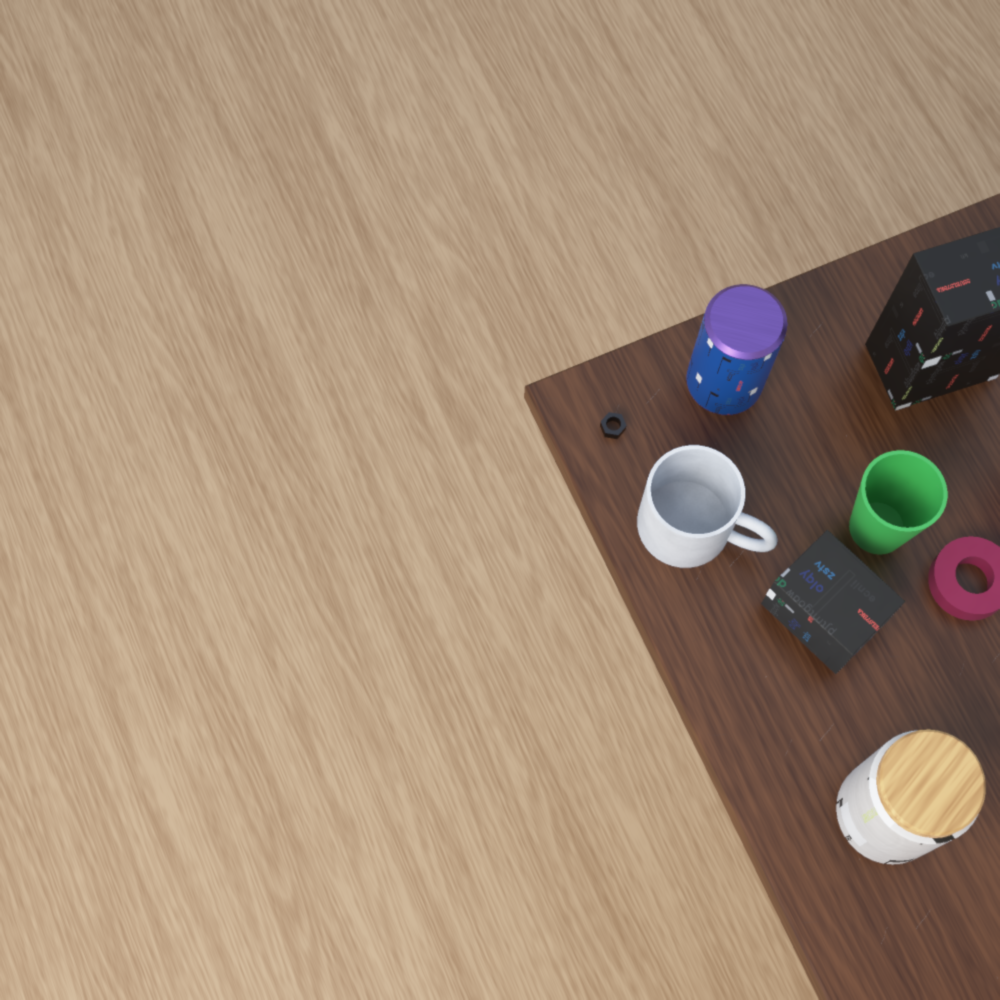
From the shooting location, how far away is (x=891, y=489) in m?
1.356

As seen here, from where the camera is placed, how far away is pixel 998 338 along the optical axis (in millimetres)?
1325

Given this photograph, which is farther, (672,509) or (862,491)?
(672,509)

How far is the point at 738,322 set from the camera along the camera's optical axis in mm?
1303

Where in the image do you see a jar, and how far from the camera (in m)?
[911, 796], 1.163 m

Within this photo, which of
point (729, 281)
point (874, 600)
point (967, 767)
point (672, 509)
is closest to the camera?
point (967, 767)

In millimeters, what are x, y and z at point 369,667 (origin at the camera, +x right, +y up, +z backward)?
(-178, -228, -2247)

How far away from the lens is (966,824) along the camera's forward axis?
3.801ft

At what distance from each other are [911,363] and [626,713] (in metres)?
0.986

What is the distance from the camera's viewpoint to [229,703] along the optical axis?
2.227m

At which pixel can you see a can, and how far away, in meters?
(736, 348), 1.296 meters

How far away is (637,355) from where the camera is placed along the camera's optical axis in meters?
1.426

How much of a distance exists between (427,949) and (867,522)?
3.485 feet

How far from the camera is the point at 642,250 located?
2469 millimetres

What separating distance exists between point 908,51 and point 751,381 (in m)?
1.462

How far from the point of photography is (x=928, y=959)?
1.260m

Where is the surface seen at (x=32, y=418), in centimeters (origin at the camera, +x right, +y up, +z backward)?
(-66.9, 11.7, -236.1)

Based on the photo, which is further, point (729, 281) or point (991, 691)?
point (729, 281)

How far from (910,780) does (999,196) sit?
0.591m
